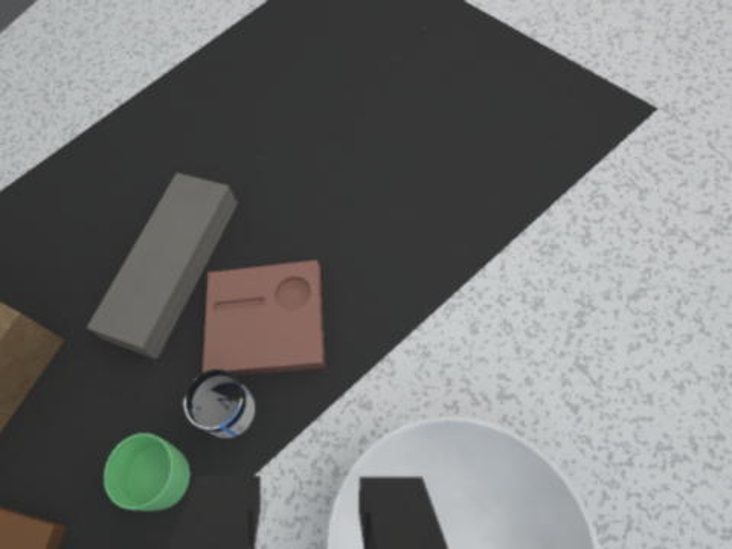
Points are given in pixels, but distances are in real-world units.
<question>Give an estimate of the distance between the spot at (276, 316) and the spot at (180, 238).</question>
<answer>4.1 inches</answer>
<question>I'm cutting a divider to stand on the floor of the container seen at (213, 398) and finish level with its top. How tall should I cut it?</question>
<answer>1.0 inches</answer>
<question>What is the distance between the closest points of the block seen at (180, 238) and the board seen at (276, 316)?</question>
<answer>0.5 inches</answer>
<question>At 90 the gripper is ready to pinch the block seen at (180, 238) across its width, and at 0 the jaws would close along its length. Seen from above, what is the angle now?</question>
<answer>68°</answer>
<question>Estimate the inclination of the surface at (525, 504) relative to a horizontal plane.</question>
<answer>39°</answer>
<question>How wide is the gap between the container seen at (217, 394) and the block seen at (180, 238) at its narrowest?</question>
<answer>2.1 inches</answer>
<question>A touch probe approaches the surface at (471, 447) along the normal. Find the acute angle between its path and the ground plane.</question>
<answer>38°</answer>
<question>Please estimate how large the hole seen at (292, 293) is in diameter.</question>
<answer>1.1 inches</answer>
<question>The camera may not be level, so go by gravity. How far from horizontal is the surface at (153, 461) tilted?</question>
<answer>0°</answer>
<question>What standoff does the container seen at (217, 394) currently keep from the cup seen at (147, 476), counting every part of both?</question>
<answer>0.8 inches</answer>
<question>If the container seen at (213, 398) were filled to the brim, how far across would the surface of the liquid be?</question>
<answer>1.5 inches</answer>
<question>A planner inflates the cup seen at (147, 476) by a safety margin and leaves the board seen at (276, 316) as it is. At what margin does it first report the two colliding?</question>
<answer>2.1 inches</answer>
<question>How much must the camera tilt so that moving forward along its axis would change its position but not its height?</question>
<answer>63°</answer>
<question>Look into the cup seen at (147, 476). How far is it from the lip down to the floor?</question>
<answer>1.1 inches</answer>
